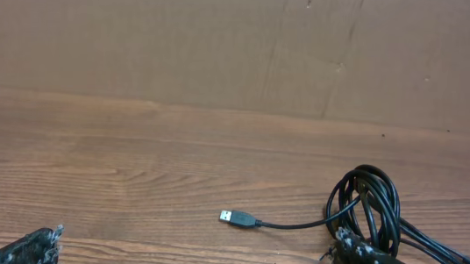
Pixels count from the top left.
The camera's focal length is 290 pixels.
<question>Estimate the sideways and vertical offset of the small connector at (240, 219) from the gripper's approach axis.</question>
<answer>0.047 m to the right and 0.149 m down</answer>
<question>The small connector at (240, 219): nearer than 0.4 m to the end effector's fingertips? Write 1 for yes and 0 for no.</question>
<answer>1</answer>
